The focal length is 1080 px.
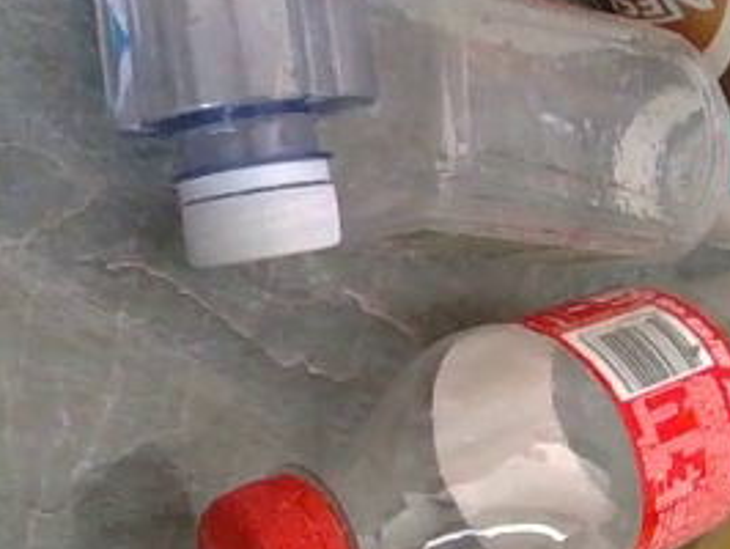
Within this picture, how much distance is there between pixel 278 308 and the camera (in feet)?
0.841

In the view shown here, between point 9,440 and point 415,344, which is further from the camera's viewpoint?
point 415,344

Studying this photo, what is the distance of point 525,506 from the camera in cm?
23.4

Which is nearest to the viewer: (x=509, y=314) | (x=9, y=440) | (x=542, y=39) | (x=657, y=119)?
(x=9, y=440)

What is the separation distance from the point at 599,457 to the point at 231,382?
0.080 meters

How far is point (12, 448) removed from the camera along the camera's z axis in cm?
21.5

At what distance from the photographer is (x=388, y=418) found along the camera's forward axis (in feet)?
0.798

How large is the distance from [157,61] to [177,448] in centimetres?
8.5

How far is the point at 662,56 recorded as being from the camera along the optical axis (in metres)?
0.266

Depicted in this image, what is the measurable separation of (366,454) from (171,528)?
45mm

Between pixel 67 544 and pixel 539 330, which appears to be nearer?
pixel 67 544

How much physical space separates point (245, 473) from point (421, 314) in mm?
65

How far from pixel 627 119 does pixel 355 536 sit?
0.114m

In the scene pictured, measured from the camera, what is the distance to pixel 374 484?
22.6cm

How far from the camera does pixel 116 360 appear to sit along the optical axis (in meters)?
0.230

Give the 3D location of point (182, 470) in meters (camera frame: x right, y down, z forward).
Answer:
(-0.040, 0.042, 0.238)

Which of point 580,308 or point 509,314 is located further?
point 509,314

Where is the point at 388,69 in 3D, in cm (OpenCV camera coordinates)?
(0.5, -4.1, 21.7)

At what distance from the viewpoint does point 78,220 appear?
8.91 inches

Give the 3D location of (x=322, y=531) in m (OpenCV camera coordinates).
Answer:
(-0.008, 0.047, 0.208)

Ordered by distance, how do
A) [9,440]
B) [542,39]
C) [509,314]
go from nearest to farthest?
[9,440], [542,39], [509,314]

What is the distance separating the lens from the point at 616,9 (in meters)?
0.323

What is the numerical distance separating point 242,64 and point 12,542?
10.4 centimetres
